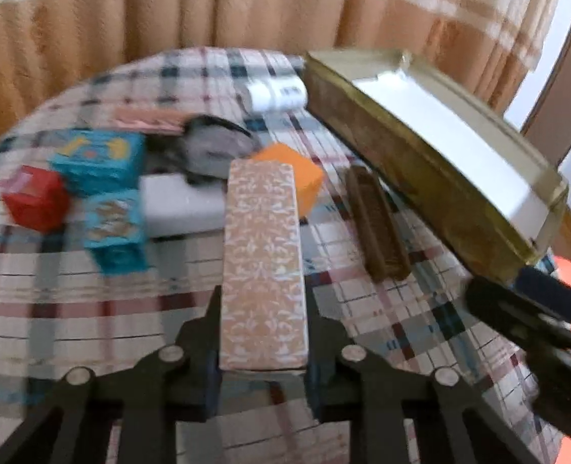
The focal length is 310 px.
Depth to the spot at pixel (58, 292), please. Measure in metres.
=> Estimated at 0.143 m.
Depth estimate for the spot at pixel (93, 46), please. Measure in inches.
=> It's about 13.3 in away.
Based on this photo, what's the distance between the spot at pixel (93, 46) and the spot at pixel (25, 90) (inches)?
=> Roughly 5.1 in.
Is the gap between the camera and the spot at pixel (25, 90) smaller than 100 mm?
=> nope
